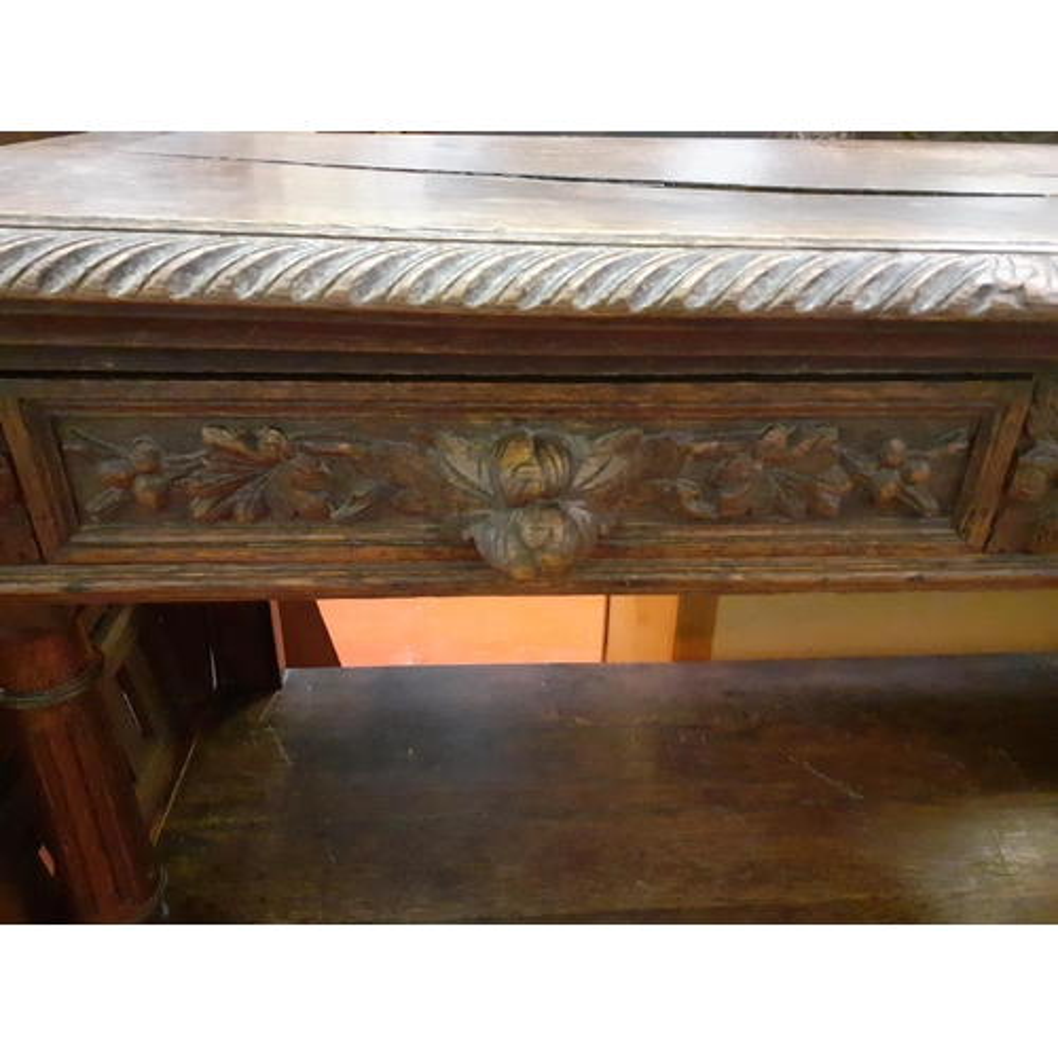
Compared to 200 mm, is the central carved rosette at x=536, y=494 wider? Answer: No
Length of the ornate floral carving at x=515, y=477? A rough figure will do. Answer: 0.48 m
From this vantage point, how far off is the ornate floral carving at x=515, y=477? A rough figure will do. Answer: 0.67 m
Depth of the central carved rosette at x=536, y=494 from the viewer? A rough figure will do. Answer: 0.68 m
